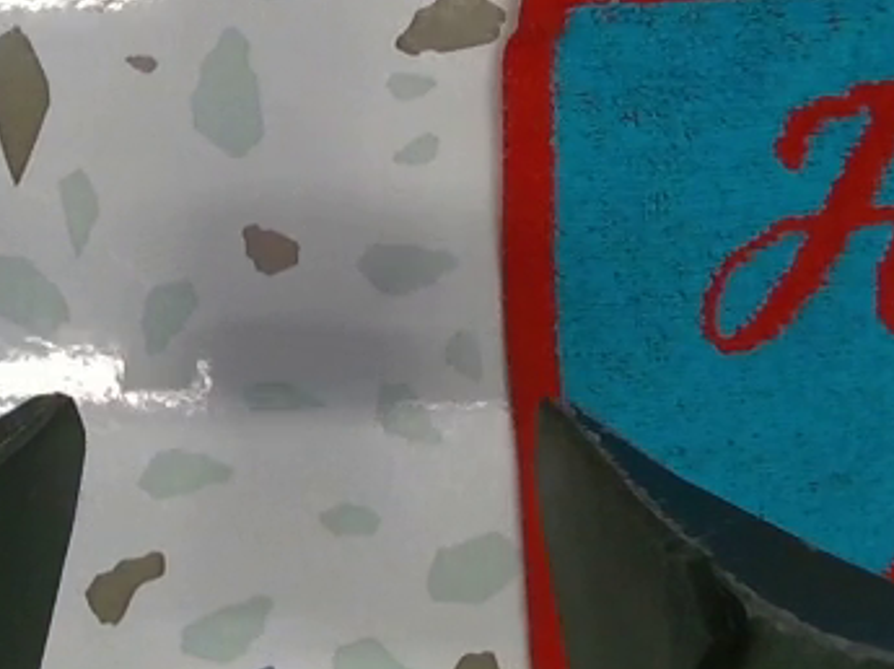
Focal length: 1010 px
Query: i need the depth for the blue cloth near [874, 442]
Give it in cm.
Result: 19.5 cm
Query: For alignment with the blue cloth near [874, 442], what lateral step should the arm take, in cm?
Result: right: 10.9 cm
